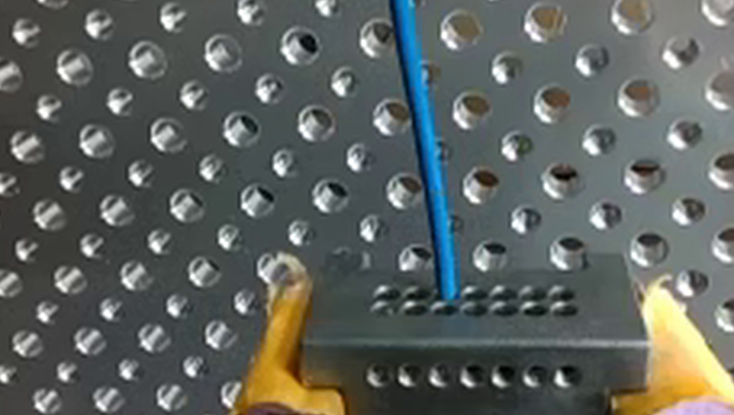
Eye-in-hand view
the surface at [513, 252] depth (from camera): 24.7 cm
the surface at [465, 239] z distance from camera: 24.9 cm
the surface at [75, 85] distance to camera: 25.6 cm
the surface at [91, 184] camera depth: 26.8 cm
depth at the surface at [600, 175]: 23.3 cm
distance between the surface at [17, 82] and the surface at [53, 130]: 1.5 cm
